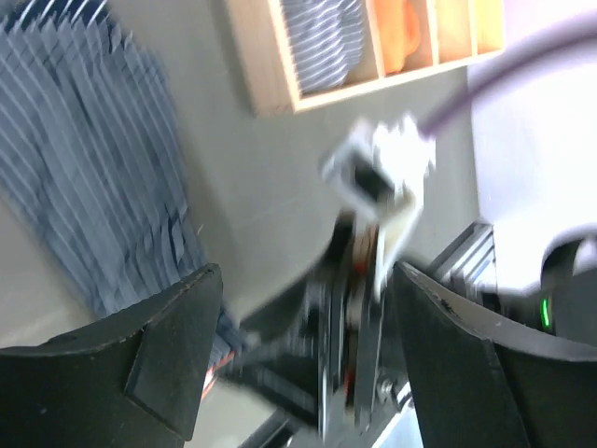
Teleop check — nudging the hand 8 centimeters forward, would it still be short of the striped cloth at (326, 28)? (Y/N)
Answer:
Y
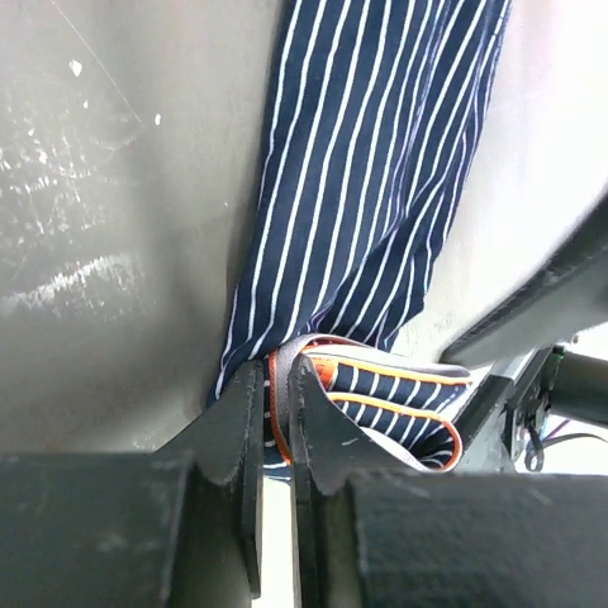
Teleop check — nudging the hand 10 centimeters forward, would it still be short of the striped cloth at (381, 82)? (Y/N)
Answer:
N
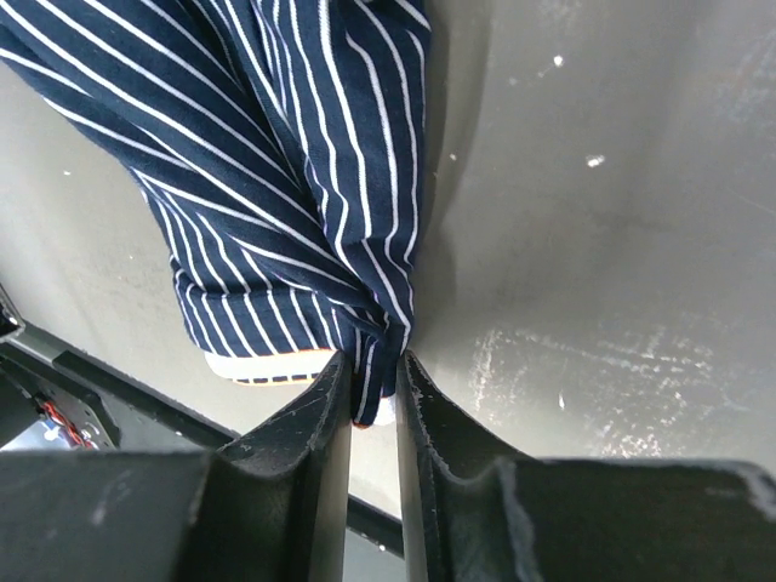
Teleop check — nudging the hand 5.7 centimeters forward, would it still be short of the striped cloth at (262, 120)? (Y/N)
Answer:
N
